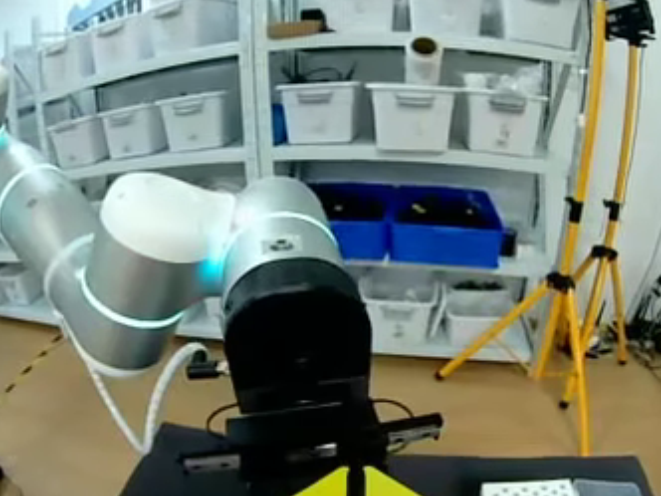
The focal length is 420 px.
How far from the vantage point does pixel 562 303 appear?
1.39m

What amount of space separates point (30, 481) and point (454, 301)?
199.9cm

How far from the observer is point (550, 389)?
1577 millimetres

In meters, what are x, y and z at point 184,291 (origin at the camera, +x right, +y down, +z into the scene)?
(-0.116, 0.031, 0.317)

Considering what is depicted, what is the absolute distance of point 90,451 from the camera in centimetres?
135.8

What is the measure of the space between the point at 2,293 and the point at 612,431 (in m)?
3.68

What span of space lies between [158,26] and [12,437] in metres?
1.89

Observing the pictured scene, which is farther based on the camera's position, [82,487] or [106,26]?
[106,26]

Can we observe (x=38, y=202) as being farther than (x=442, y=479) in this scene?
No

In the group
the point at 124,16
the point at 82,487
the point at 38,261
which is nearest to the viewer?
the point at 38,261

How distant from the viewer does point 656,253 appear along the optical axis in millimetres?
1759

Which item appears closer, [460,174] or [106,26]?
[106,26]

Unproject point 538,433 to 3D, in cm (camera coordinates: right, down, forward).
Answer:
(80.7, 69.4, 136.5)

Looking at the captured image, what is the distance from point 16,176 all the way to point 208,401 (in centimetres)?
148.9

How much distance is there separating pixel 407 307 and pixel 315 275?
5.031 feet

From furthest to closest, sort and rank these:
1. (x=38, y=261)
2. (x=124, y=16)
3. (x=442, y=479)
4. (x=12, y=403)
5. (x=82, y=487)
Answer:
(x=12, y=403)
(x=124, y=16)
(x=82, y=487)
(x=442, y=479)
(x=38, y=261)

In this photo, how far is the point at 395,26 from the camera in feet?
4.73

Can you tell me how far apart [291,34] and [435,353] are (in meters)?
1.41

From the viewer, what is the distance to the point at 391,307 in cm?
167.5

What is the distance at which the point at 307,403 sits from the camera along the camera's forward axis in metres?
0.19

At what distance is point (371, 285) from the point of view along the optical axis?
1826 millimetres

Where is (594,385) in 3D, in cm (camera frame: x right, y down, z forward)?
(123.3, 59.9, 160.4)

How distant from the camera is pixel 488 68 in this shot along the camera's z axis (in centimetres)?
149.4
